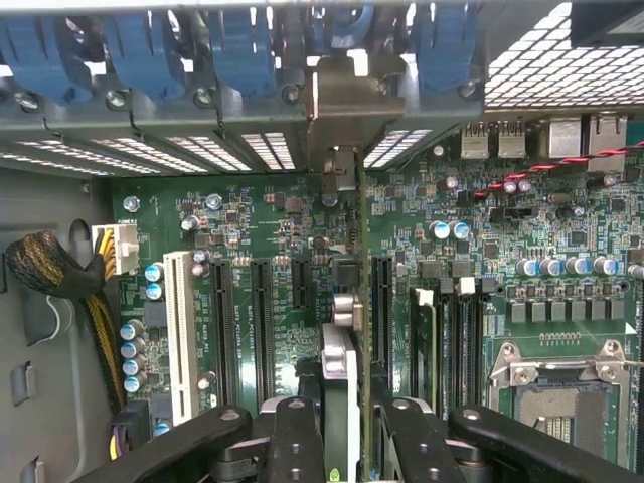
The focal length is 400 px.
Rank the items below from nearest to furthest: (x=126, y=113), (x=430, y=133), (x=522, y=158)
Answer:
1. (x=126, y=113)
2. (x=430, y=133)
3. (x=522, y=158)

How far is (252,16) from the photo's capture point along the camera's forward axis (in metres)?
0.077

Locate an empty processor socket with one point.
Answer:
[564, 392]

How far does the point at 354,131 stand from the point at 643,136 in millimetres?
176

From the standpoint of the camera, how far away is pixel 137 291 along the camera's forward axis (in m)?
0.203

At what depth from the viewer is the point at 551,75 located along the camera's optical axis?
0.124 m

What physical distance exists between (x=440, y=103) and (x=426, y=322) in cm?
12.6

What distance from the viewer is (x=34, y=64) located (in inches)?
3.06

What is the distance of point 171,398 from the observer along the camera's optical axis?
0.204 metres

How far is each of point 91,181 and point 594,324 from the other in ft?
0.880

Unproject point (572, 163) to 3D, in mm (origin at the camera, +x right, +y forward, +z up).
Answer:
(117, 182, 39)

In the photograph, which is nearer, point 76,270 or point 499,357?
point 76,270

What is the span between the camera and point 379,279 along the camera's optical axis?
201mm

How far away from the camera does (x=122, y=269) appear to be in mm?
183

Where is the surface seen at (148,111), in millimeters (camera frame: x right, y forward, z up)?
(-40, 92, 31)

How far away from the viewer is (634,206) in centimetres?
20.5

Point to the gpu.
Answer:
[342, 342]

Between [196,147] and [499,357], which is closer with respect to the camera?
[196,147]

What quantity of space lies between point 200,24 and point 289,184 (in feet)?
0.386
